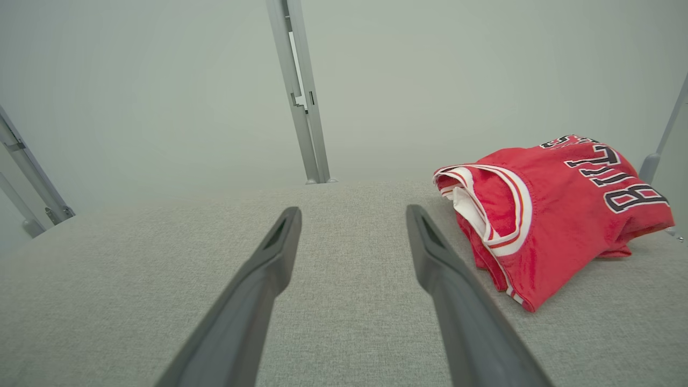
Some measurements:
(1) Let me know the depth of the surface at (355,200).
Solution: Its depth is about 42.6 centimeters.
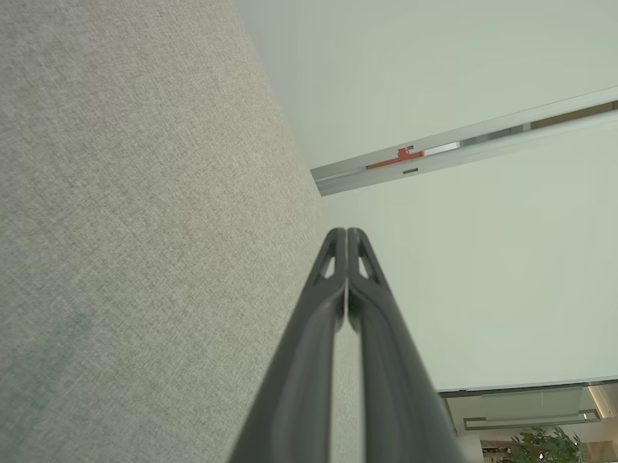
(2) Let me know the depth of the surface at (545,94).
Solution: Its depth is about 55.3 centimeters.
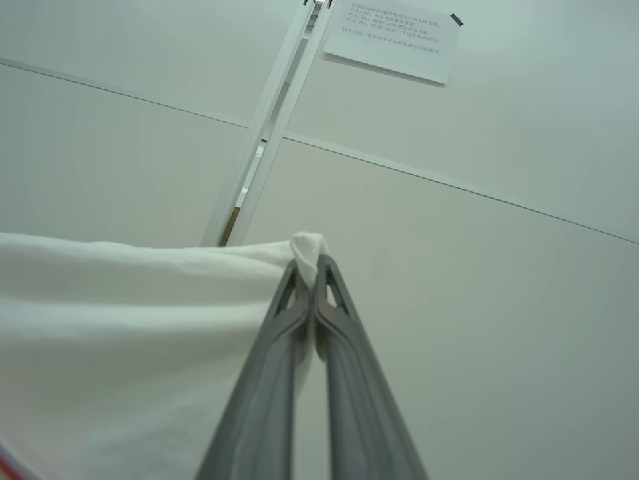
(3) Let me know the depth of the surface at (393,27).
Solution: Its depth is about 76.2 centimeters.
